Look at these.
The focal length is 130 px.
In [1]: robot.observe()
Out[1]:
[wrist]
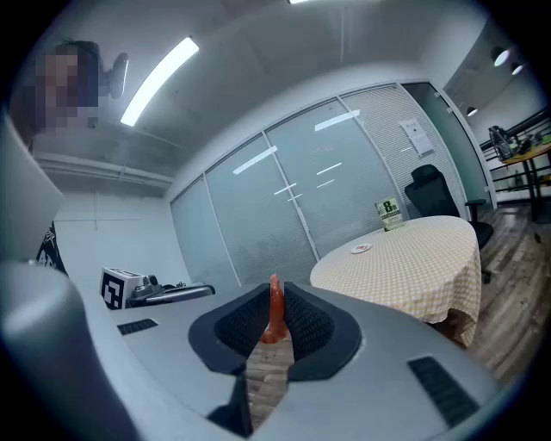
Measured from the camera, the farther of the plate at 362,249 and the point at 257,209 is the point at 257,209.
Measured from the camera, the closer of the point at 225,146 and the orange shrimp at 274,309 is the orange shrimp at 274,309.
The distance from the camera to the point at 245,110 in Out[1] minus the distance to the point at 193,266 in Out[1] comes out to -0.35 m.
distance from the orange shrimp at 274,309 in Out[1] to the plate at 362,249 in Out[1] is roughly 0.93 m
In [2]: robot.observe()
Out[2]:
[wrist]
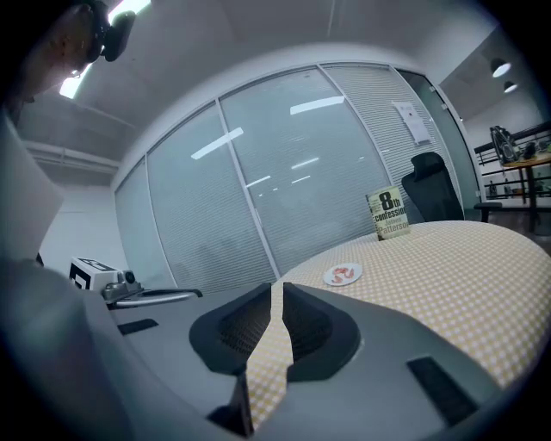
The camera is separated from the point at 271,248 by 0.96 m.
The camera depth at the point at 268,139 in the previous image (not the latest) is 1.51 m.
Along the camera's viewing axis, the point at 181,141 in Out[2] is 1.02 m out.
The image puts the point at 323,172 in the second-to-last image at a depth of 1.33 m.
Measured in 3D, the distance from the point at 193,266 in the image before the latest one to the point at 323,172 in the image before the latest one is 2.41 m.
